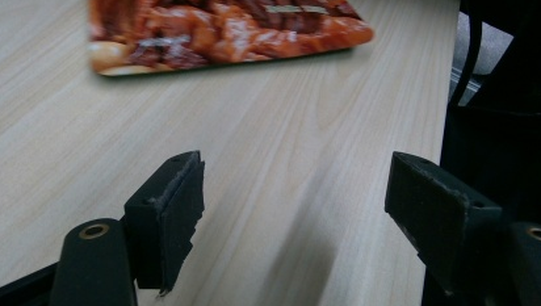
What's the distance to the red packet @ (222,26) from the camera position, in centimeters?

15.7

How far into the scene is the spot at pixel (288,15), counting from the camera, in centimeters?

17.3

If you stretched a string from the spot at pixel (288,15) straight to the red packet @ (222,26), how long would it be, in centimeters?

4.3

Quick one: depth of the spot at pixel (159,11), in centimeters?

15.4

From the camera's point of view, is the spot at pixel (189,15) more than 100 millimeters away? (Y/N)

Y

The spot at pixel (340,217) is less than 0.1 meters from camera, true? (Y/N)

N

